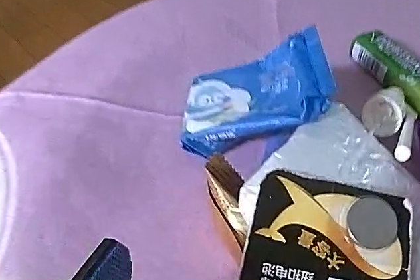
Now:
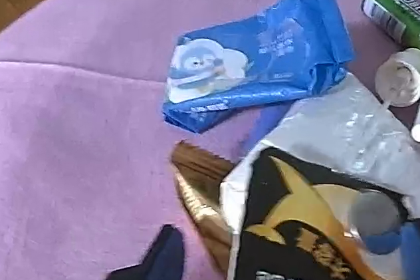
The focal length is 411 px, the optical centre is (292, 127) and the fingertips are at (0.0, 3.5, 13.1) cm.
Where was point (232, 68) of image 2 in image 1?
[238, 104]
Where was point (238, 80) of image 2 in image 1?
[243, 113]
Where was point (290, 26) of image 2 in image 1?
[285, 68]
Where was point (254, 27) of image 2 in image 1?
[255, 70]
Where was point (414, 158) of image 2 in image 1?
[396, 174]
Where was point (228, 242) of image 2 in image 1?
[238, 240]
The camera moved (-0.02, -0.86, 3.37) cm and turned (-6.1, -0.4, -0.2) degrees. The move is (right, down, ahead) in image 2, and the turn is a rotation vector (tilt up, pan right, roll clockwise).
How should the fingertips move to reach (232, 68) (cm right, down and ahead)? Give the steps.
Match in image 1: (238, 104)
Lens distortion: small
With the camera's turn undone = (238, 104) rotated by (6.1, 0.4, 0.2) degrees = (240, 60)
Shift in x = 240 - 232 = 8 px, too small to triangulate
Depth by eye ≈ 16.1 cm
Right of the camera = (x - centre x) × depth / focal length = (232 - 292) × 16.1 / 411 = -2.4 cm
Down from the camera = (y - centre y) × depth / focal length = (68 - 127) × 16.1 / 411 = -2.3 cm
Offset = (right, down, depth) - fingertips = (-2.4, -2.3, 16.1) - (0.0, 3.5, 13.1) = (-2.4, -5.8, 3.0) cm
Between the fingers? no
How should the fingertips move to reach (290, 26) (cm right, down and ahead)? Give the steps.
Match in image 1: (285, 68)
Lens distortion: small
With the camera's turn undone = (285, 68) rotated by (6.1, 0.4, 0.2) degrees = (288, 22)
Shift in y = 22 - 26 = -4 px, too small to triangulate
Depth by eye ≈ 16.0 cm
Right of the camera = (x - centre x) × depth / focal length = (290 - 292) × 16.0 / 411 = -0.1 cm
Down from the camera = (y - centre y) × depth / focal length = (26 - 127) × 16.0 / 411 = -3.9 cm
Offset = (right, down, depth) - fingertips = (-0.1, -3.9, 16.0) - (0.0, 3.5, 13.1) = (-0.1, -7.4, 2.9) cm
Between the fingers? no
